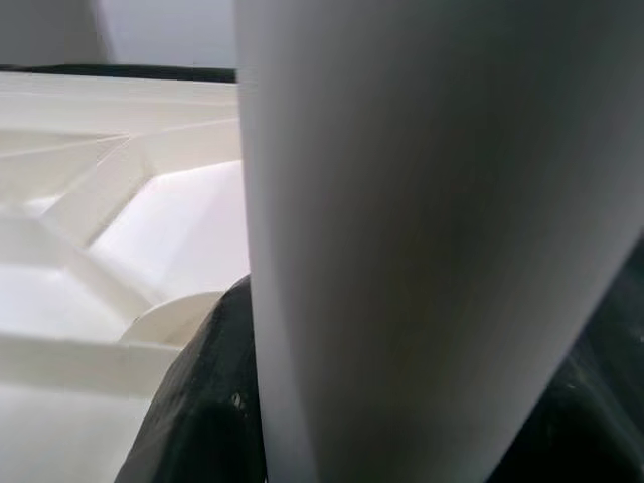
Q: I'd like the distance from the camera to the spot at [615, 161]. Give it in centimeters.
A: 4.7 centimeters, roughly.
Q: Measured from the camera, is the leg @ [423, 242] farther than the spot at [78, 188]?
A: no
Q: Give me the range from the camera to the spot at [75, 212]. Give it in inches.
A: Estimated at 9.8 inches.
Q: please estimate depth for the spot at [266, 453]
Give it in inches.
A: I'd estimate 2.4 inches.
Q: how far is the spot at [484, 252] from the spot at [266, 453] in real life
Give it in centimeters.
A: Approximately 4.3 centimeters.
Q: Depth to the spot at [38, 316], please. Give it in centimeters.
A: 17.6 centimeters or so.
